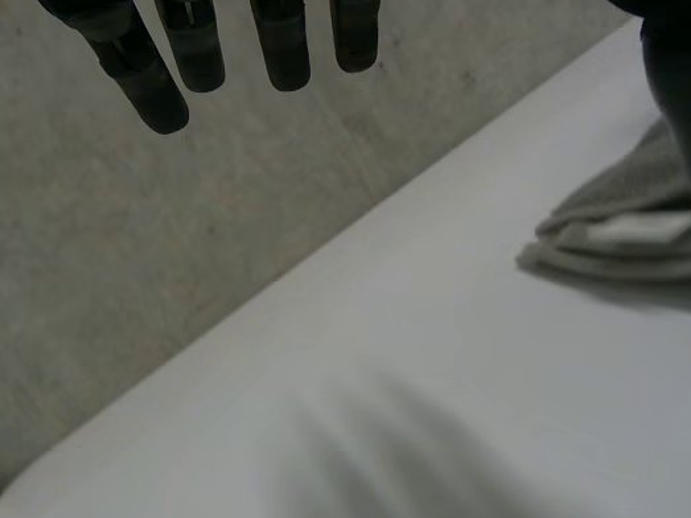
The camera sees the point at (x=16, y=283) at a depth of 56.9cm.
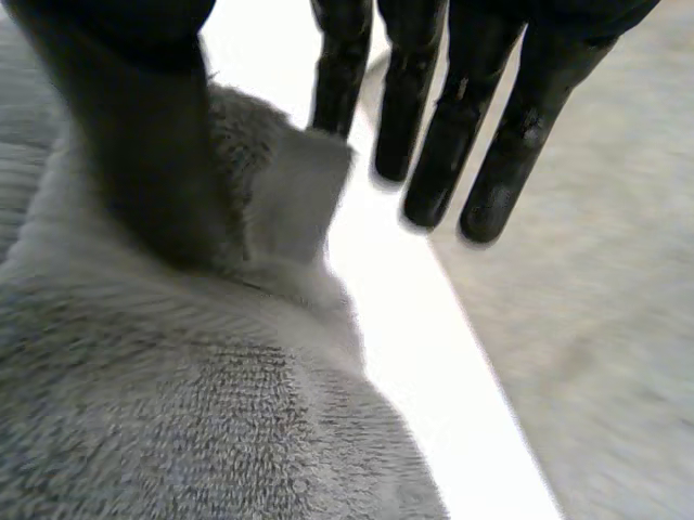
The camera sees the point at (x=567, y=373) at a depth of 51.5cm.
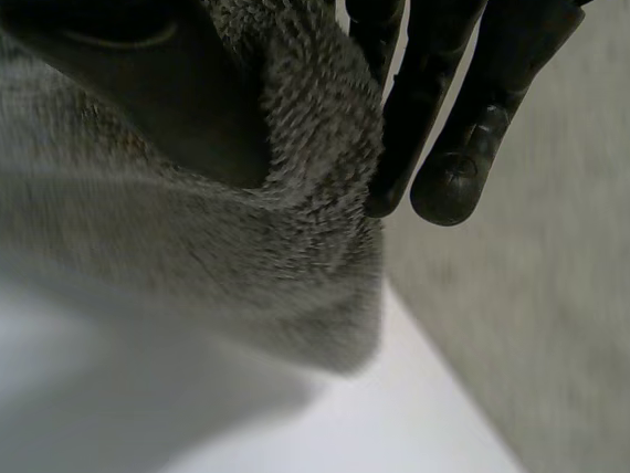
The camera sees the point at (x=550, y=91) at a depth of 51.8cm.
